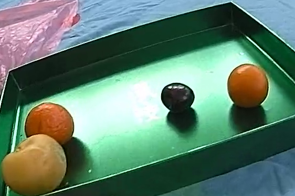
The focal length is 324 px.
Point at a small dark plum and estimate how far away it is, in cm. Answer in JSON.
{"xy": [177, 97], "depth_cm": 27.8}
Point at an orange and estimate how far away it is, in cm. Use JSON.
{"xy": [50, 123], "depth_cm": 27.4}
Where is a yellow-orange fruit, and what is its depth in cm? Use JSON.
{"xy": [34, 164], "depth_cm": 23.7}
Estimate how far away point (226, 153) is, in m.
0.222
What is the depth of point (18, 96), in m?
0.389
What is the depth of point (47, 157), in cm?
24.0
